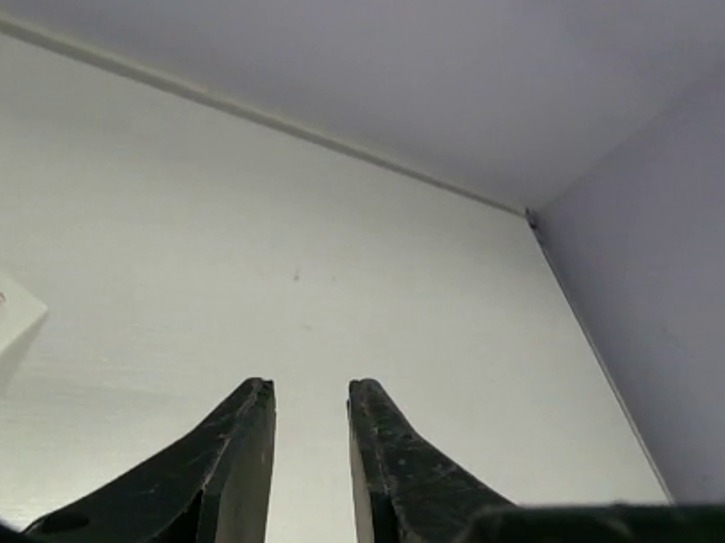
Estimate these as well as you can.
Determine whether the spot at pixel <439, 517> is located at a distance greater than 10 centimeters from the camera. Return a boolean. False
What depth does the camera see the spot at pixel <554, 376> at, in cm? 78 centimeters
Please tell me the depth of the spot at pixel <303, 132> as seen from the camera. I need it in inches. 31 inches
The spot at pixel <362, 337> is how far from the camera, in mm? 601 millimeters
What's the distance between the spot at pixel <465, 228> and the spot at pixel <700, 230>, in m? 0.29 meters
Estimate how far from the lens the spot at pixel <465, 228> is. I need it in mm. 853 millimeters
